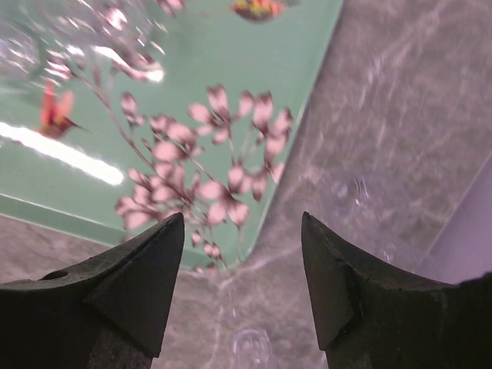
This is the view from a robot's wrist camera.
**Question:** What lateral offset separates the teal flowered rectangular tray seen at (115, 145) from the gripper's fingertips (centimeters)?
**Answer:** Left: 12.0 centimeters

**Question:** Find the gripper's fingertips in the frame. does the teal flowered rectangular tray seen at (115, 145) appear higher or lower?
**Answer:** Higher

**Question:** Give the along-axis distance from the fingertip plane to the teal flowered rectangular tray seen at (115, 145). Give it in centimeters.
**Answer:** 12.0 centimeters

